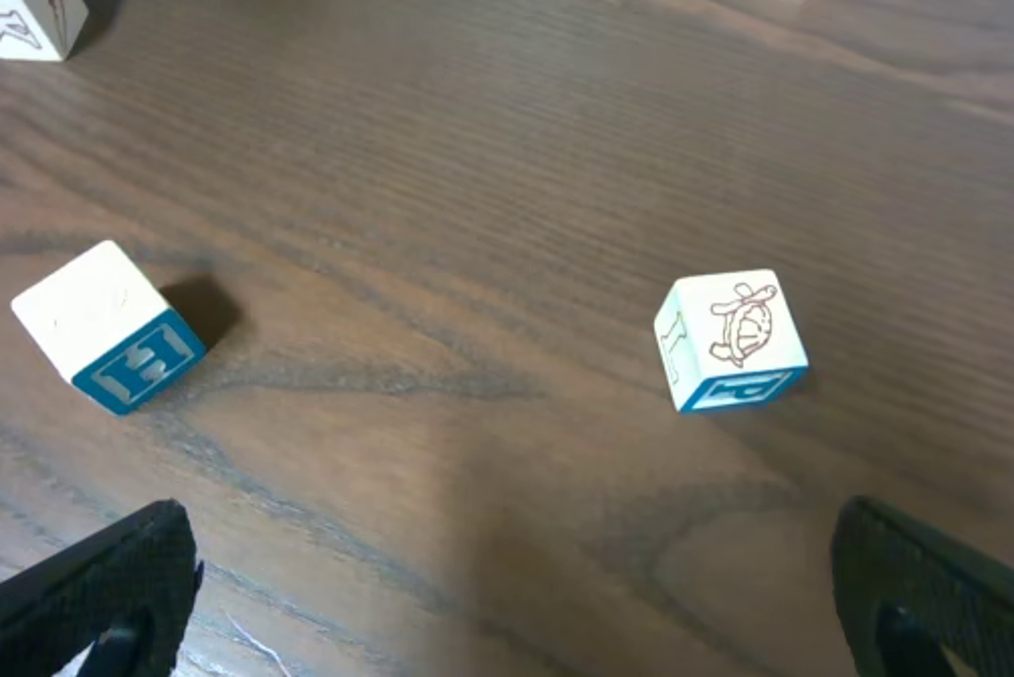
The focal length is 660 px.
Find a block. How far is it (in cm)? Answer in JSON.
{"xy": [120, 344], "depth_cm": 16.7}
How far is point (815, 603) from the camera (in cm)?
17.2
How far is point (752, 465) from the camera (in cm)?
18.8
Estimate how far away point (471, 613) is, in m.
0.17
